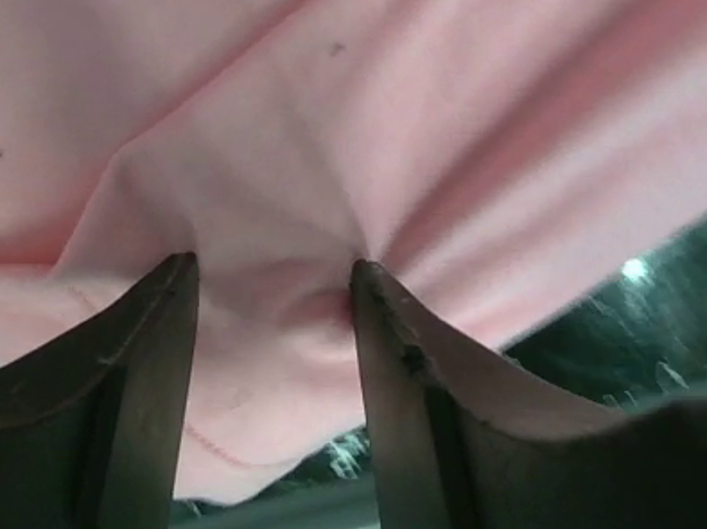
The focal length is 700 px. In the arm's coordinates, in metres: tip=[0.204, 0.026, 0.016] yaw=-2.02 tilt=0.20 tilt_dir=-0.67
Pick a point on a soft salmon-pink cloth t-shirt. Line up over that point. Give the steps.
Soft salmon-pink cloth t-shirt: pixel (462, 17)
Where the gripper would land: (273, 274)
Offset right in the picture: about 0.033 m
Offset up in the picture: about 0.056 m
Picture right, in the arm's axes = (cos(yaw), sin(yaw)) = (cos(-2.02), sin(-2.02)) = (-0.434, -0.901)
Picture up, in the arm's axes = (-sin(yaw), cos(yaw)) = (0.901, -0.434)
Move = offset right * picture right + offset up * picture up = 0.033 * (-0.434, -0.901) + 0.056 * (0.901, -0.434) = (0.036, -0.054) m
Target = tip + move = (0.204, 0.026) + (0.036, -0.054) = (0.240, -0.028) m
Distance to move = sqrt(0.036^2 + (-0.054)^2) = 0.065 m
Lined up already (within 0.02 m)? 0.065 >= 0.02, so no
